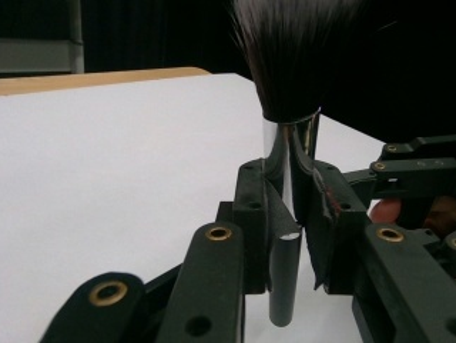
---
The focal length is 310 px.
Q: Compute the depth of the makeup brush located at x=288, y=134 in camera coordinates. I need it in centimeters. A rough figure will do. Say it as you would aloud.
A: nine centimetres
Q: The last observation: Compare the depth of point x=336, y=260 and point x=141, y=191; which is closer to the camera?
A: point x=336, y=260
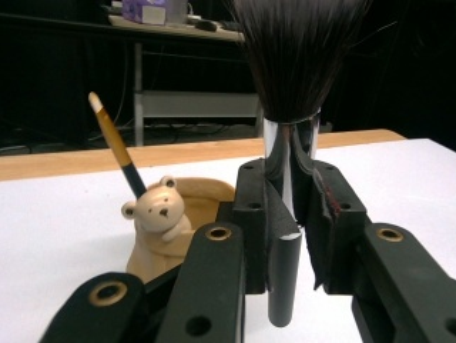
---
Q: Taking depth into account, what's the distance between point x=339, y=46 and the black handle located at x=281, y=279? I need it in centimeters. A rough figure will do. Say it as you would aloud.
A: six centimetres
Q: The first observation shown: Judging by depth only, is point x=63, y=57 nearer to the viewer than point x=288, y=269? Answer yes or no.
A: no
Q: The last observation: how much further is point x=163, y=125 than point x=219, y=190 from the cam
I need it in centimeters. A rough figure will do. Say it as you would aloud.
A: one hundred eighty-eight centimetres
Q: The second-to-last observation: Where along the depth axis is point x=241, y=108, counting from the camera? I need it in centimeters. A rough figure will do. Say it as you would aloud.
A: forty-seven centimetres
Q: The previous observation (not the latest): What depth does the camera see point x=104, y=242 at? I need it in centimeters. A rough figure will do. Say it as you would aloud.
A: twenty-one centimetres
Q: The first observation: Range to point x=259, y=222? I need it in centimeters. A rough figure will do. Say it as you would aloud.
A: eight centimetres
